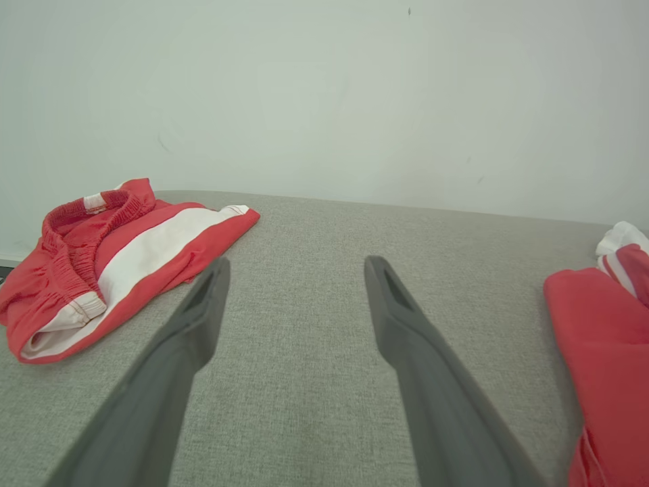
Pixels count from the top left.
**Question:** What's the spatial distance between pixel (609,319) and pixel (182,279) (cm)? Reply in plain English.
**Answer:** About 33.4 cm apart.

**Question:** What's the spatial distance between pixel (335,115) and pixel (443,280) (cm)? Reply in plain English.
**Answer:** About 36.8 cm apart.

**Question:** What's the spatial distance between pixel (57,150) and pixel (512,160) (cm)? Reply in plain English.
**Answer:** About 83.3 cm apart.

